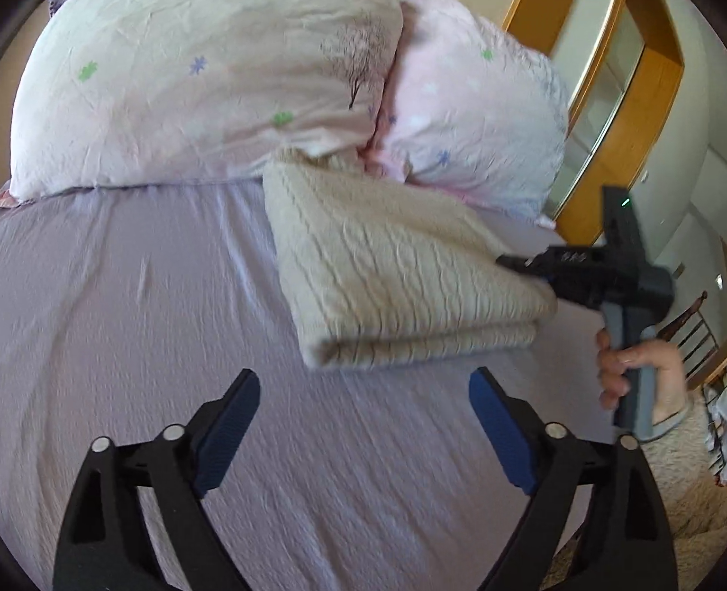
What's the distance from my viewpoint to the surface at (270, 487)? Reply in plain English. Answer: 11.0cm, roughly.
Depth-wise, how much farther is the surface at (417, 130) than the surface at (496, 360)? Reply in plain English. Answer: 13.5cm more distance.
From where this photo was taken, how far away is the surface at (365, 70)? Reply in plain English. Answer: The depth is 28.5cm.
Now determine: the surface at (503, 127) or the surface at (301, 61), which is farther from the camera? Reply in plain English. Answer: That would be the surface at (503, 127).
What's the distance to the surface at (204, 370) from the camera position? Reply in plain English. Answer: That's 14.1cm.
